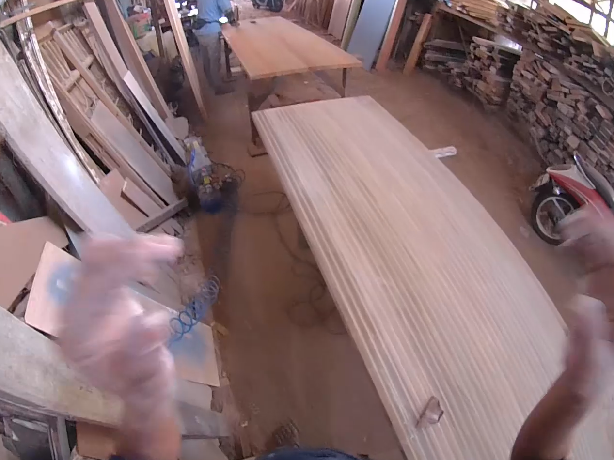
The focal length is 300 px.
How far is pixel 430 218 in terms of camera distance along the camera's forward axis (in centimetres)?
102.3

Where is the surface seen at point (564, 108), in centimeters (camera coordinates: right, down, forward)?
(228.0, -112.0, 173.5)

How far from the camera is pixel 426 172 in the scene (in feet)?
3.919

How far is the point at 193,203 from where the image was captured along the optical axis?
6.787ft

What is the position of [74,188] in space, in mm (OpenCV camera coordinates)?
(-843, -164, 833)

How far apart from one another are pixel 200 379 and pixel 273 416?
399 mm

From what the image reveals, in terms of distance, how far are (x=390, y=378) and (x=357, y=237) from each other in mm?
465

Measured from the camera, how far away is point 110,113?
5.049ft

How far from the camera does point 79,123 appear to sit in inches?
46.40

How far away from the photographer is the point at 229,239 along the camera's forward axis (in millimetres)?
1874

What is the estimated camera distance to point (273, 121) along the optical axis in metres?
1.450

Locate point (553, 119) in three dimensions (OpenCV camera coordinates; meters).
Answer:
(2.266, -1.056, 1.897)

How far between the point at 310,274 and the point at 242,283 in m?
0.398

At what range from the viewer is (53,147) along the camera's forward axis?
755 mm

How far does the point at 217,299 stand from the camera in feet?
4.988

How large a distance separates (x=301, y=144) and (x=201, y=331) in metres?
1.044
